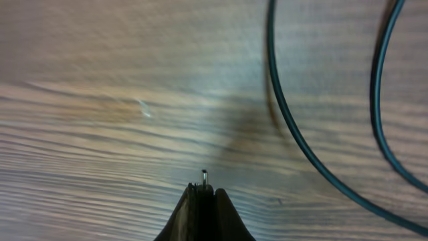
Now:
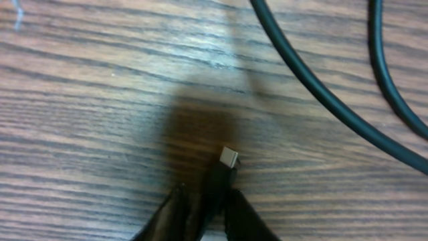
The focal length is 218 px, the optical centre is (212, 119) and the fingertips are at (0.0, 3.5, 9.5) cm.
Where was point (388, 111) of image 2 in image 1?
[390, 169]
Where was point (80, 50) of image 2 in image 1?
[180, 133]
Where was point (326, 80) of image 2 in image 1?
[339, 148]
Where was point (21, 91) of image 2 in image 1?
[147, 157]
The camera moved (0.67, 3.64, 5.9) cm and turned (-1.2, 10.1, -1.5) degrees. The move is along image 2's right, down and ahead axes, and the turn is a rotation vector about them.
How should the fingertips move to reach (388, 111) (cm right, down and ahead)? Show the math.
In image 1: (390, 169)
Lens distortion: small
Corrected for the turn = (390, 169) rotated by (1.2, -10.1, 1.5) degrees = (332, 162)
Shift in x = 332 - 388 = -56 px
Pixels from centre = 332 - 212 = 120 px
Depth = (focal length * move right - pixels from centre * move ahead) / shift = (218 * 0.67 - 120 * 5.9) / (-56) = (146.06 - 708) / (-56) = -561.94 / (-56) = 10.0 cm
Right of the camera = (x - centre x) * depth / focal length = (388 - 212) * 10.0 / 218 = 8.1 cm
Down from the camera = (y - centre y) * depth / focal length = (111 - 119) * 10.0 / 218 = -0.4 cm
From the fingertips = (right, down, depth) - fingertips = (8.1, -0.4, 10.0) - (0.0, 3.5, 9.5) = (8.1, -3.9, 0.5) cm
Would closing now pinch that exact spot? no
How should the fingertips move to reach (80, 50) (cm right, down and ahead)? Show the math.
In image 1: (180, 133)
Lens distortion: small
Corrected for the turn = (180, 133) rotated by (1.2, -10.1, 1.5) degrees = (139, 128)
Shift in y = 128 - 50 = 78 px
Pixels from centre = 128 - 119 = 9 px
Depth = (focal length * move down - pixels from centre * move ahead) / shift = (218 * 3.64 - 9 * 5.9) / 78 = (793.52 - 53.1) / 78 = 740.42 / 78 = 9.5 cm
Right of the camera = (x - centre x) * depth / focal length = (80 - 212) * 9.5 / 218 = -5.8 cm
Down from the camera = (y - centre y) * depth / focal length = (50 - 119) * 9.5 / 218 = -3.0 cm
From the fingertips = (right, down, depth) - fingertips = (-5.8, -3.0, 9.5) - (0.0, 3.5, 9.5) = (-5.8, -6.5, 0.0) cm
Would closing now pinch that exact spot? no
